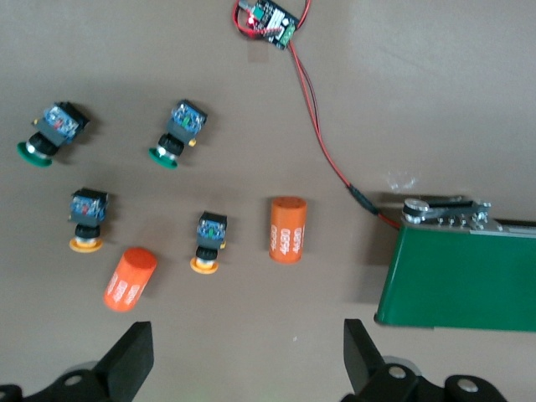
Input: How far left or right should I steer the arm to line up with the long dark-green conveyor belt at pixel 460,276, in cm?
Output: Laterally, the long dark-green conveyor belt at pixel 460,276 lies away from the gripper tips by 25.3 cm right.
Input: Would a 50 cm advance of the TCP along its approach vector fall short of the small circuit board at pixel 268,22?
Output: no
Input: Teleop check — nudging the hand 50 cm forward, would it still be short of the long dark-green conveyor belt at pixel 460,276?
Output: no
